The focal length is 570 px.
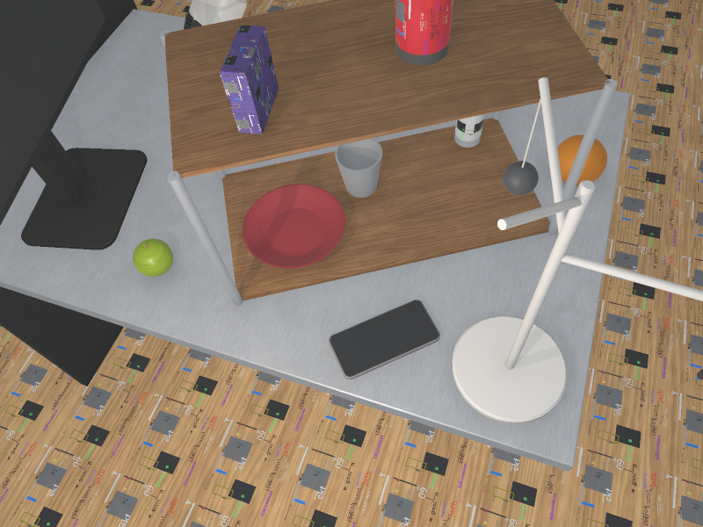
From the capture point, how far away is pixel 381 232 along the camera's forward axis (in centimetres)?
92.5

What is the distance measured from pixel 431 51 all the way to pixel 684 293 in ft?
1.273

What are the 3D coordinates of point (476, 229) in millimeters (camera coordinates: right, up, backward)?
(201, 54, -914)

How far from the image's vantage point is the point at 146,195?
3.319 feet

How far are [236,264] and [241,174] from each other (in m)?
0.191

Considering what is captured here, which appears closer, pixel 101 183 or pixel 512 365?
pixel 512 365

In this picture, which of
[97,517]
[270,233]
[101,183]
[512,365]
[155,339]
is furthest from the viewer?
[155,339]

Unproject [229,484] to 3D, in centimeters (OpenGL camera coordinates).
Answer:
(-28.9, -52.4, -134.8)

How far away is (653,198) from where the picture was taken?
1691mm

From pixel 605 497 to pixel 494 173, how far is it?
31.93 inches

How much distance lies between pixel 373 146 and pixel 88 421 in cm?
106.6

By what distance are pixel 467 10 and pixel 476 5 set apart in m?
0.017

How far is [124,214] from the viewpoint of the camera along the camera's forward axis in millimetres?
983

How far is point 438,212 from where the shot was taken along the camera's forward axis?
0.938 meters

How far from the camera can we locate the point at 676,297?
4.982 ft

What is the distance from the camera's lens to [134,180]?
3.343ft

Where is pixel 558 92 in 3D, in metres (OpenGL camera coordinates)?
(0.239, 0.197, -0.655)

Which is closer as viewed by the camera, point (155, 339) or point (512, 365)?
point (512, 365)

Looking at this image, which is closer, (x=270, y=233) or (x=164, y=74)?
(x=270, y=233)

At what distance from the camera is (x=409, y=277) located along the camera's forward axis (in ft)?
2.901

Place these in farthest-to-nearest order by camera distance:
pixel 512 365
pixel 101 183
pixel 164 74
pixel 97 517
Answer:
pixel 97 517
pixel 164 74
pixel 101 183
pixel 512 365

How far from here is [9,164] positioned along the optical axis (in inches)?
32.12

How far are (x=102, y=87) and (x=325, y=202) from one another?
588mm
